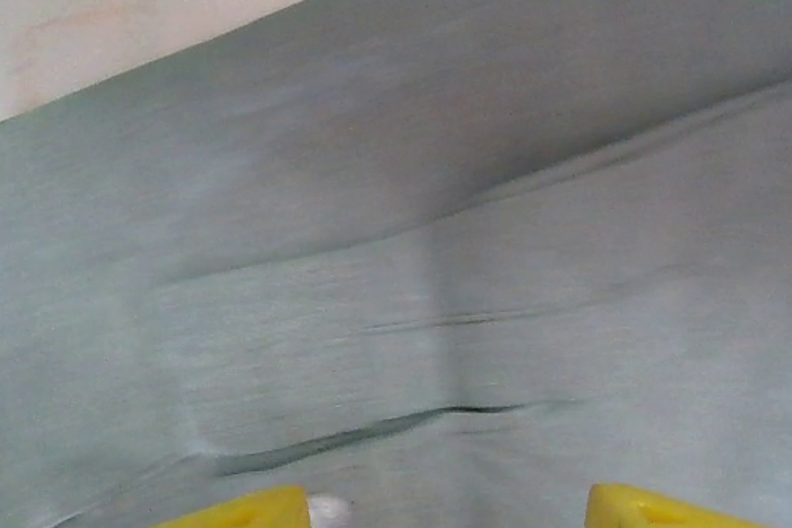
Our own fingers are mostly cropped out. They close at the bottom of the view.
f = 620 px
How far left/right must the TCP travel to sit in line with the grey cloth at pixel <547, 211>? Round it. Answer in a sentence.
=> To line the gripper up with the grey cloth at pixel <547, 211>, it needs to move 3 centimeters right.
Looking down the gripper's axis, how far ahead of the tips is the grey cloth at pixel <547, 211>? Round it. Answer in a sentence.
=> Along the tool axis, the grey cloth at pixel <547, 211> sits beyond the tool tip by 8 centimeters.
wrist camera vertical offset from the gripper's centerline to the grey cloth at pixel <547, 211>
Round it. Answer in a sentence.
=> Relative to where the jaws point in the wrist view, the grey cloth at pixel <547, 211> is 2 centimeters up.
